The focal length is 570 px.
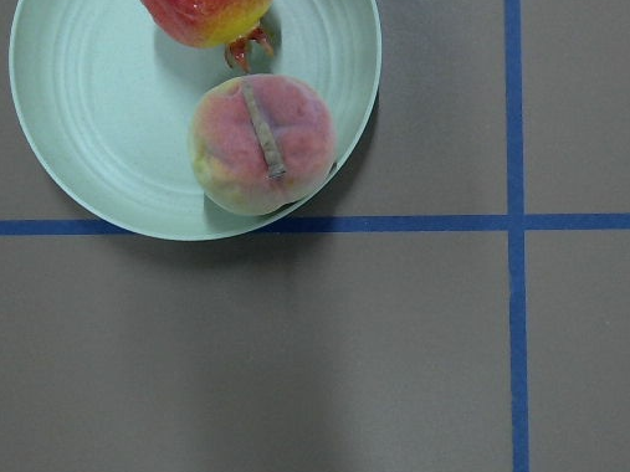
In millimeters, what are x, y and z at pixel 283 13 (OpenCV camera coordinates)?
(-20, -143, 371)

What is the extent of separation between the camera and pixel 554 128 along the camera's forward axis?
360 millimetres

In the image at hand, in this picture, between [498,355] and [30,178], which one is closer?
[498,355]

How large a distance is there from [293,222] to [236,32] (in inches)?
4.68

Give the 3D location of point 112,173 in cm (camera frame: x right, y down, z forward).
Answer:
(-13.0, -4.0, 36.7)

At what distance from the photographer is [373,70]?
1.117 ft

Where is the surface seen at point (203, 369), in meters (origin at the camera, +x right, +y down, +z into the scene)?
(-0.073, 0.087, 0.370)

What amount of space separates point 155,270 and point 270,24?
17.6 cm

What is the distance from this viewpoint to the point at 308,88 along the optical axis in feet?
1.03

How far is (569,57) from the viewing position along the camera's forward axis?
1.185 ft

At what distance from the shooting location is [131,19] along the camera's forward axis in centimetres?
37.8

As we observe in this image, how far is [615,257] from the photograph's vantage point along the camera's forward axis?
0.35m

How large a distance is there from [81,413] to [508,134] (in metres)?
0.33

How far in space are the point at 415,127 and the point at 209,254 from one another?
155 millimetres

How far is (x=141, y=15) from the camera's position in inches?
14.87

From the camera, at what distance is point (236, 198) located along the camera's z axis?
30.7 cm

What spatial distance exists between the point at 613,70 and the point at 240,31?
9.07 inches

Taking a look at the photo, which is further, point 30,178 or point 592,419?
point 30,178

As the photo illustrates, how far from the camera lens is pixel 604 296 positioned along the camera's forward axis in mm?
354

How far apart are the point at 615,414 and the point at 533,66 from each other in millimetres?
222
